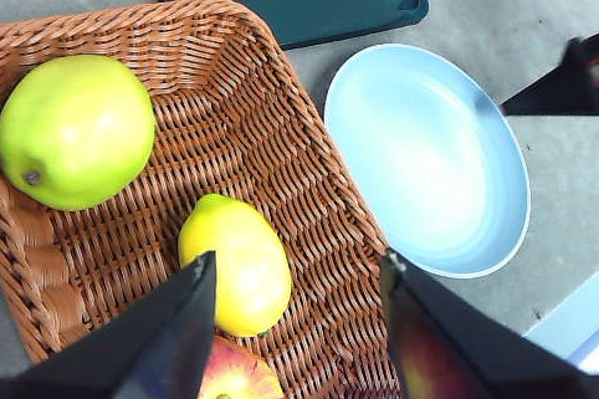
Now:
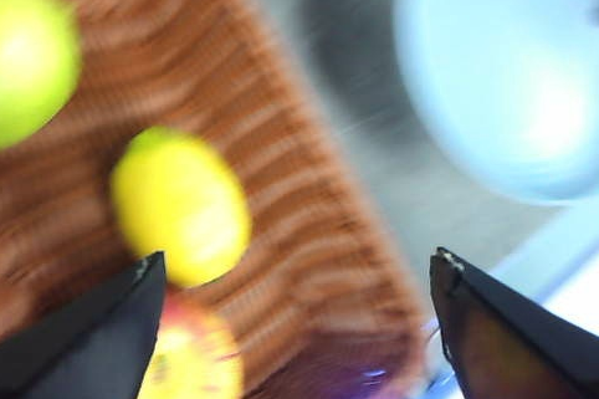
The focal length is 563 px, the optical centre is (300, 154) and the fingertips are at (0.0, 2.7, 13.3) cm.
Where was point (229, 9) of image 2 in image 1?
[287, 82]
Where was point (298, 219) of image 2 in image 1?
[337, 279]
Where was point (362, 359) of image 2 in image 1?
out of view
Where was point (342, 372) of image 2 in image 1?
out of view
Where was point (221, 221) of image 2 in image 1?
[273, 277]
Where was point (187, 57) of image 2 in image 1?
[244, 128]
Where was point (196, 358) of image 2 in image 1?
[256, 398]
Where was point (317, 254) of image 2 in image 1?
[353, 313]
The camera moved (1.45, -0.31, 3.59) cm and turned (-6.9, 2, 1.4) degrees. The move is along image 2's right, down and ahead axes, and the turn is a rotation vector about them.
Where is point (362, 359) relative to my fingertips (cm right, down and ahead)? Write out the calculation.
In image 1: out of view, so can't triangulate
Estimated depth ~ 30.4 cm
Right of the camera = (x - centre x) * depth / focal length = (362 - 300) * 30.4 / 563 = 3.3 cm
Down from the camera = (y - centre y) * depth / focal length = (359 - 154) * 30.4 / 563 = 11.1 cm
Offset = (right, down, depth) - fingertips = (3.3, 11.1, 30.4) - (0.0, 2.7, 13.3) = (3.3, 8.4, 17.1) cm
Would closing now pinch that exact spot? no
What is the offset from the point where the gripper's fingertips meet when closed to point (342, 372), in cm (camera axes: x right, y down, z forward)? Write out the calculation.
In image 1: out of view, so can't triangulate
Estimated depth ~ 30.0 cm
Right of the camera = (x - centre x) * depth / focal length = (342 - 300) * 30.0 / 563 = 2.2 cm
Down from the camera = (y - centre y) * depth / focal length = (372 - 154) * 30.0 / 563 = 11.6 cm
Offset = (right, down, depth) - fingertips = (2.2, 11.6, 30.0) - (0.0, 2.7, 13.3) = (2.2, 8.9, 16.7) cm
Would closing now pinch that exact spot? no
